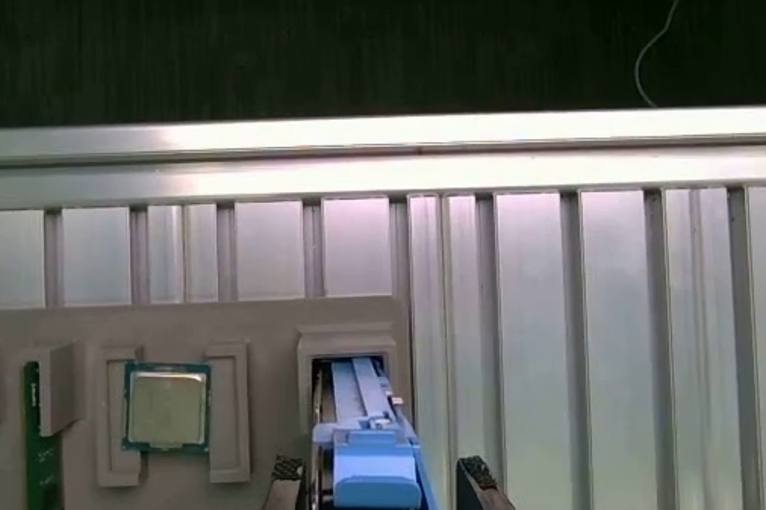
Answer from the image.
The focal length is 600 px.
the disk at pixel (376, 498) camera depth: 11.5 centimeters
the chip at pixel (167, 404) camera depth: 25.1 centimeters
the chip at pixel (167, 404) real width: 3.6 centimeters
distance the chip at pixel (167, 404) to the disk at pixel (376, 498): 16.0 centimeters
